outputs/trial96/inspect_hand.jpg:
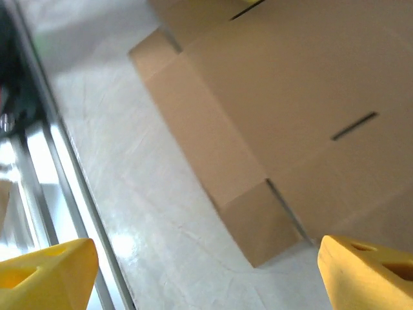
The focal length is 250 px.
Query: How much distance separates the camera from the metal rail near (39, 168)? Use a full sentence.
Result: Looking through the camera, the metal rail near (39, 168) is about 26.1 centimeters away.
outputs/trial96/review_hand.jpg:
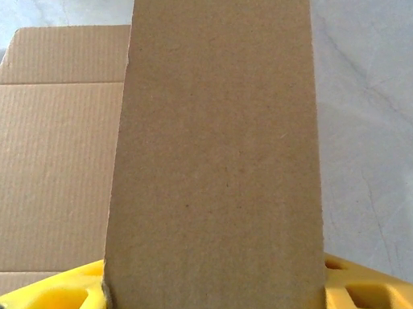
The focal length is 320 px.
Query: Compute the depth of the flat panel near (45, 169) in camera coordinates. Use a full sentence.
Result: Seen from the camera, the flat panel near (45, 169) lies at a depth of 23.3 centimeters.
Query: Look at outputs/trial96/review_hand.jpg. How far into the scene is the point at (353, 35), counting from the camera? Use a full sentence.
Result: The range from the camera to the point at (353, 35) is 25.7 centimeters.
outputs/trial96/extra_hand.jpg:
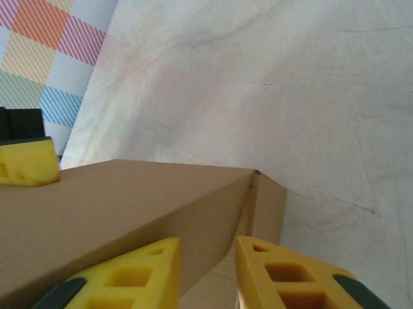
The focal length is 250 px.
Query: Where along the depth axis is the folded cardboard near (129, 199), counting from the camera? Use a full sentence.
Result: The folded cardboard near (129, 199) lies at roughly 11.5 centimeters from the camera.
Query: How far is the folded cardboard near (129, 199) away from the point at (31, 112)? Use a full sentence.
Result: The actual distance between the folded cardboard near (129, 199) and the point at (31, 112) is close to 15.9 centimeters.
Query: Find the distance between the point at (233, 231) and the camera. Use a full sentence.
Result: The z-distance from the camera to the point at (233, 231) is 14.4 centimeters.
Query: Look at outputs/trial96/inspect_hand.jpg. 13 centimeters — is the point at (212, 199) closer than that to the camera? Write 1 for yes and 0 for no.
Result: 0
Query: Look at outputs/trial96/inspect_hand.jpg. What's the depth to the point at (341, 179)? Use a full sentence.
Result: The depth of the point at (341, 179) is 19.9 centimeters.
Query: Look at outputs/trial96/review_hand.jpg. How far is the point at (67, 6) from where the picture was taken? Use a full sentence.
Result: The range from the camera to the point at (67, 6) is 27.2 centimeters.
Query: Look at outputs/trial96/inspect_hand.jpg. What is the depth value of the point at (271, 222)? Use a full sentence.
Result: The point at (271, 222) appears at a camera distance of 20.1 centimeters.
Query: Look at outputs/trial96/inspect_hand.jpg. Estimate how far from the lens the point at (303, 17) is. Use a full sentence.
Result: Measured from the camera, the point at (303, 17) is 24.4 centimeters away.
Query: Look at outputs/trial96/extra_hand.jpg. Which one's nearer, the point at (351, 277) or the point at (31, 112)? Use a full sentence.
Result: Checking the point at (351, 277) against the point at (31, 112), the one with less depth is the point at (351, 277).
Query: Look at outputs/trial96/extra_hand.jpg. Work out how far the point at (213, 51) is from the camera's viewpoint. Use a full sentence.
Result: From the lens, the point at (213, 51) is about 28.1 centimeters away.
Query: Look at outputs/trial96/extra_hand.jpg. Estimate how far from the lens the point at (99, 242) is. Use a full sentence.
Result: Relative to the camera, the point at (99, 242) sits at a depth of 7.6 centimeters.
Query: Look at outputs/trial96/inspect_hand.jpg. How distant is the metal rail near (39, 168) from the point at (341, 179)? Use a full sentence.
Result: The metal rail near (39, 168) lies at a distance from the point at (341, 179) of about 28.7 centimeters.
